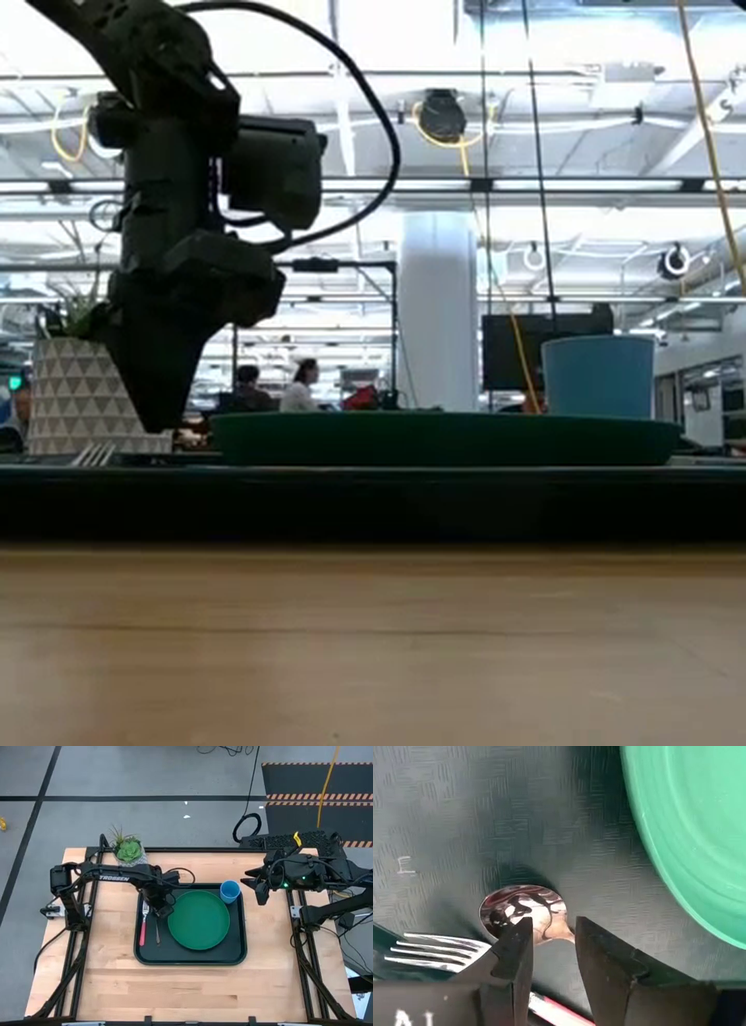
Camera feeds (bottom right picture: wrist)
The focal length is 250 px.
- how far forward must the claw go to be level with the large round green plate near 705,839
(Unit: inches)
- Around 1.7 in forward.
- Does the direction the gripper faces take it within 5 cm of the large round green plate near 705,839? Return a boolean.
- False
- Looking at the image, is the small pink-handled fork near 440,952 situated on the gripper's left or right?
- Confirmed: left.
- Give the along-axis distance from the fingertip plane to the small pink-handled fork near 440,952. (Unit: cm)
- Around 2.9 cm to go.
